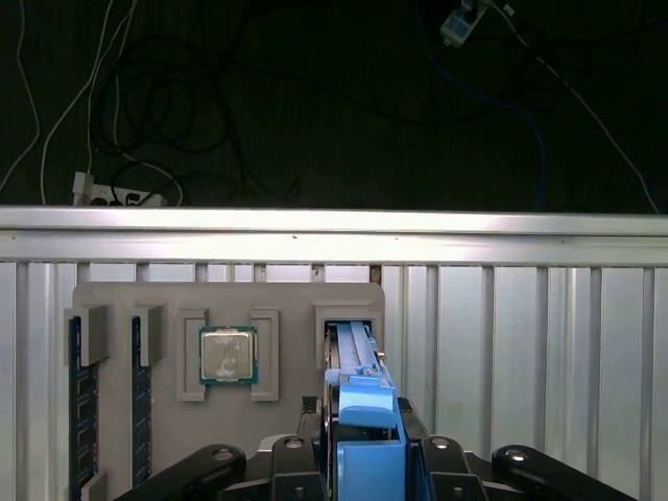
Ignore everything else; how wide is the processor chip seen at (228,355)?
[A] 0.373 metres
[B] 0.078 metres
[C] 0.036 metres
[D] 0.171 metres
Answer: C
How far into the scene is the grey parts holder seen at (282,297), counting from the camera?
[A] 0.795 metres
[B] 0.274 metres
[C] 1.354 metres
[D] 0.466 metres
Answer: B
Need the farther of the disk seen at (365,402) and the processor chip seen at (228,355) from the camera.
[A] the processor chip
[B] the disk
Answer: A
